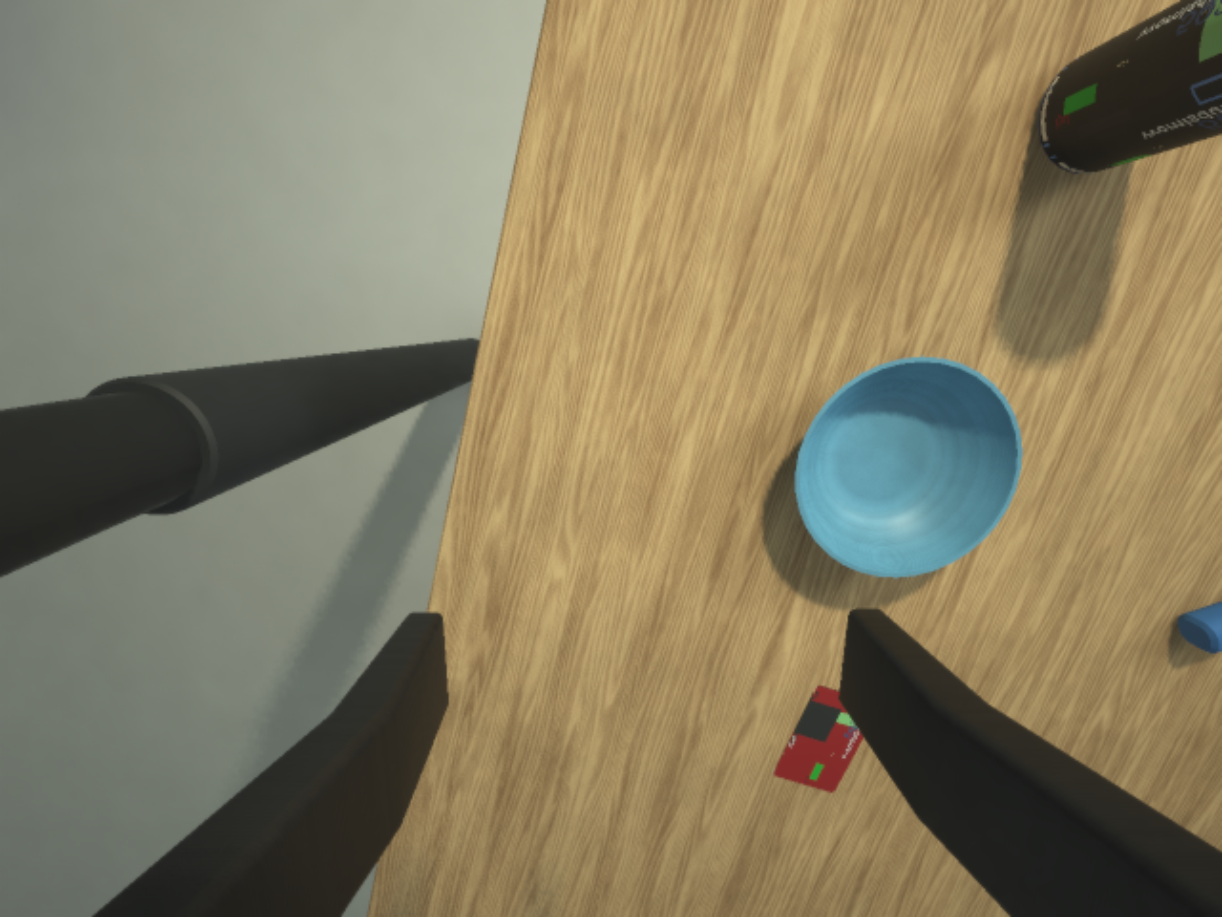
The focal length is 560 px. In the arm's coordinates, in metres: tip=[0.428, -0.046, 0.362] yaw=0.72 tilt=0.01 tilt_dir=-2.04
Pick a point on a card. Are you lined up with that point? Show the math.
Card: pixel (820, 744)
Going straight down, the gripper lands at: (612, 417)
Offset right in the picture ≈ 0.165 m
Offset up in the picture ≈ -0.256 m
Picture right, in the arm's axes = (cos(yaw), sin(yaw)) = (cos(0.72), sin(0.72)) = (0.752, 0.659)
Picture up, in the arm's axes = (-sin(yaw), cos(yaw)) = (-0.659, 0.752)
Move = offset right · picture right + offset up · picture up = 0.165 · (0.752, 0.659) + (-0.256) · (-0.659, 0.752) = (0.293, -0.084) m
Goal = tip + move = (0.428, -0.046) + (0.293, -0.084) = (0.721, -0.130) m
Distance to move = √(0.293² + (-0.084)²) = 0.305 m
Lined up (within 0.02 m)? 0.305 ≥ 0.02, so no
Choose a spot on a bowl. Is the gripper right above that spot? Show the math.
Bowl: pixel (907, 467)
Going straight down, the gripper lands at: (612, 417)
Offset right in the picture ≈ 0.202 m
Offset up in the picture ≈ -0.032 m
Picture right, in the arm's axes = (cos(yaw), sin(yaw)) = (cos(0.72), sin(0.72)) = (0.752, 0.659)
Picture up, in the arm's axes = (-sin(yaw), cos(yaw)) = (-0.659, 0.752)
Move = offset right · picture right + offset up · picture up = 0.202 · (0.752, 0.659) + (-0.032) · (-0.659, 0.752) = (0.173, 0.109) m
Goal = tip + move = (0.428, -0.046) + (0.173, 0.109) = (0.601, 0.063) m
Distance to move = √(0.173² + 0.109²) = 0.204 m
Lined up (within 0.02 m)? 0.204 ≥ 0.02, so no
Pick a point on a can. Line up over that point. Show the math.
Can: pixel (1138, 92)
Going straight down, the gripper lands at: (612, 417)
Offset right in the picture ≈ 0.254 m
Offset up in the picture ≈ 0.173 m
Picture right, in the arm's axes = (cos(yaw), sin(yaw)) = (cos(0.72), sin(0.72)) = (0.752, 0.659)
Picture up, in the arm's axes = (-sin(yaw), cos(yaw)) = (-0.659, 0.752)
Move = offset right · picture right + offset up · picture up = 0.254 · (0.752, 0.659) + 0.173 · (-0.659, 0.752) = (0.077, 0.297) m
Goal = tip + move = (0.428, -0.046) + (0.077, 0.297) = (0.505, 0.251) m
Distance to move = √(0.077² + 0.297²) = 0.307 m
Lined up already (within 0.02 m)? 0.307 ≥ 0.02, so no
